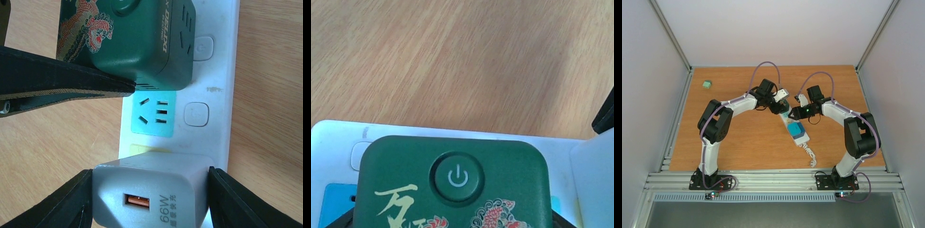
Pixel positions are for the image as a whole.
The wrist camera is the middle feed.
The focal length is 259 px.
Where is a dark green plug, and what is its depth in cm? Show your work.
Location: (452, 198)
Edges: (354, 212), (550, 213)
Apparent size = sqrt((550 - 354)^2 + (213 - 212)^2) = 196 px
Physical size: about 5.4 cm
Distance from the camera = focal length * physical size / apparent size = 259 * 5.4 / 196 = 7.1 cm
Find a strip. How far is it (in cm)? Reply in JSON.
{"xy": [327, 164], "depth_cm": 11.6}
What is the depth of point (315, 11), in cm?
18.7
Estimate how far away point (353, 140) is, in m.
0.124
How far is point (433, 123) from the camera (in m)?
0.171
